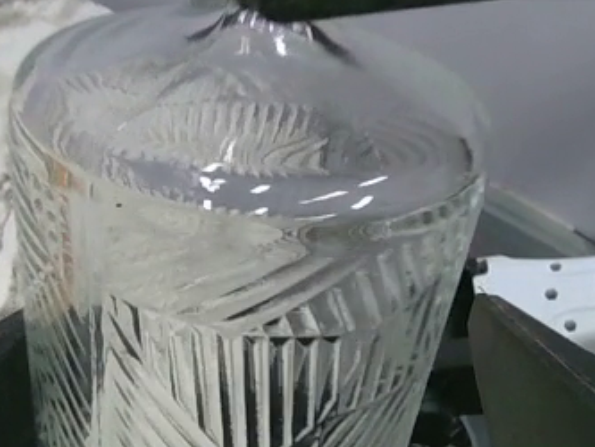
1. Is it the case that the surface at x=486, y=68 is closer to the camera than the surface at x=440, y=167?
No
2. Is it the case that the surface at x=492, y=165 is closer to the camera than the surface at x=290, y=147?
No
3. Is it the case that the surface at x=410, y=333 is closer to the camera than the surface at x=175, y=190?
No
